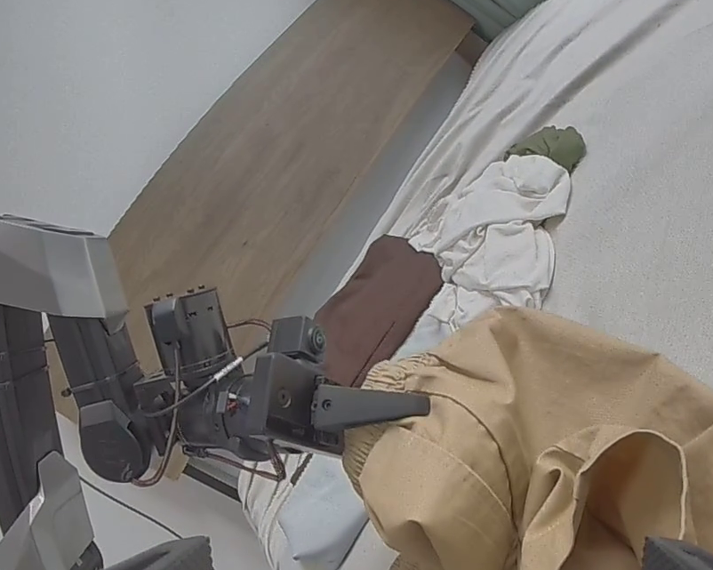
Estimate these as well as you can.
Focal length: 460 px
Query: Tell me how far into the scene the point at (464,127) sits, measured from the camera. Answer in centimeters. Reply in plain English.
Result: The camera sees the point at (464,127) at a depth of 96.9 centimeters.
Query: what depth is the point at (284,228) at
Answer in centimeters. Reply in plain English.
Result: The point at (284,228) sits 105.5 centimeters from the camera.
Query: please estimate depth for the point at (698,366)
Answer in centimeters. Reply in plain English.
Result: The point at (698,366) is at a depth of 22.6 centimeters.
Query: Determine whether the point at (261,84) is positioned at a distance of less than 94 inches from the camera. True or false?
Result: True.
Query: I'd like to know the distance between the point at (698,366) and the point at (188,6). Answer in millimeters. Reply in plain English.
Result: Measured in 3D, the distance from the point at (698,366) to the point at (188,6) is 1365 millimeters.
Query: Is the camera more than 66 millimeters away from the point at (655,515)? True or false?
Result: True.
